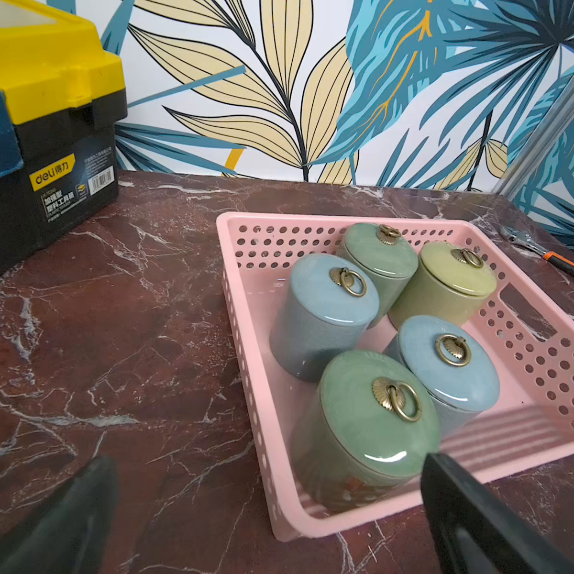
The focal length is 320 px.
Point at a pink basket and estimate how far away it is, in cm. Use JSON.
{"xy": [573, 403], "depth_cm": 31.8}
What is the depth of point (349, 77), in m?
0.53
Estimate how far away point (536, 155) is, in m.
0.72
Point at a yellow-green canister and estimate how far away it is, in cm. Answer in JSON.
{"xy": [452, 283], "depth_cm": 31.5}
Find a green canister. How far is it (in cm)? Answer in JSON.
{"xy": [363, 441], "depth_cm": 18.6}
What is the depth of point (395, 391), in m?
0.20
